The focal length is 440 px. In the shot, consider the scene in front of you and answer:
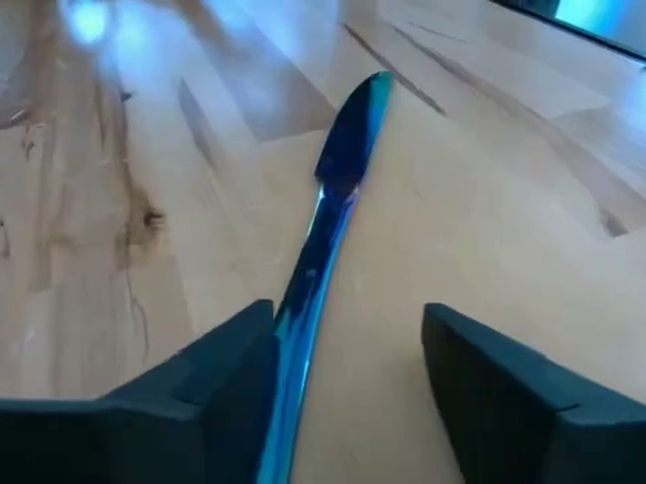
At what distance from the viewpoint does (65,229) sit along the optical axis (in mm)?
147

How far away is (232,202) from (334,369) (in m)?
0.077

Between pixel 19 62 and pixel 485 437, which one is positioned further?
pixel 19 62

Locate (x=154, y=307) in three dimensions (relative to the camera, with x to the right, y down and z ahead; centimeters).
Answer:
(-4.9, 1.9, 12.4)

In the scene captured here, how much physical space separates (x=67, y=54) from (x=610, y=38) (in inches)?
13.26

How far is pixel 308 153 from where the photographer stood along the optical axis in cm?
18.3

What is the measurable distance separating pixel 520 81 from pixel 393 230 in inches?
5.75

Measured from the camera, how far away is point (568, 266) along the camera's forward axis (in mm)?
137

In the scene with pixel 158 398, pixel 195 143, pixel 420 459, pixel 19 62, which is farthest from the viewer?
pixel 19 62

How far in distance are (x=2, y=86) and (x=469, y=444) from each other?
0.279 meters

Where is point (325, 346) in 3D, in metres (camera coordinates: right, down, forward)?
(0.000, 0.028, 0.115)

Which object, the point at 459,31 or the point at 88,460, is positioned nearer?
the point at 88,460

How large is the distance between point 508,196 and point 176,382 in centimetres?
13.9

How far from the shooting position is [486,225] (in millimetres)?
151

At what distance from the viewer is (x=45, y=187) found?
0.540ft

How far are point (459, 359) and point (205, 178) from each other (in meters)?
0.122

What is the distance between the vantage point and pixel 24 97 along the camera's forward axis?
8.68 inches

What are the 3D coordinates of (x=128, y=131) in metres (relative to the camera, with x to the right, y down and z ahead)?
(-0.089, -0.051, 0.196)

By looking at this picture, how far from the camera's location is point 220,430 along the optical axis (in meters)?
0.062

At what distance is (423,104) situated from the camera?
21.7 centimetres

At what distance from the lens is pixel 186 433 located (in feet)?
0.163

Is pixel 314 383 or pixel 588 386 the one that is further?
pixel 314 383

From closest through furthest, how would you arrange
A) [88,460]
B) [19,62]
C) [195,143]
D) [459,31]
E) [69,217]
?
[88,460], [69,217], [195,143], [19,62], [459,31]
